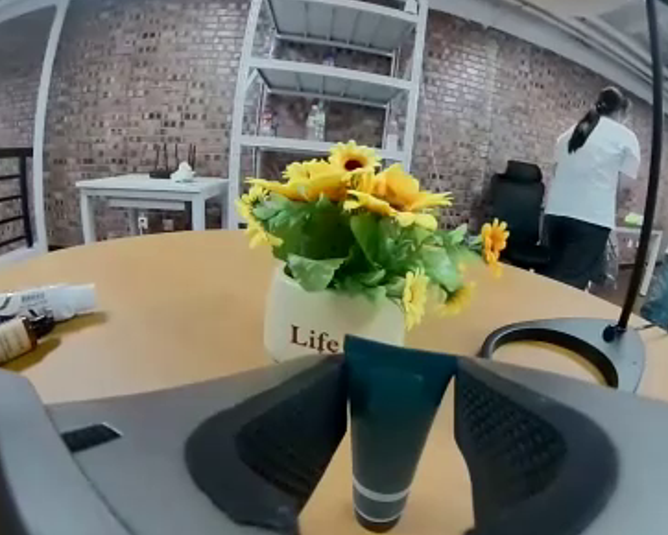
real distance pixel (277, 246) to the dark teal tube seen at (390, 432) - 12 centimetres.
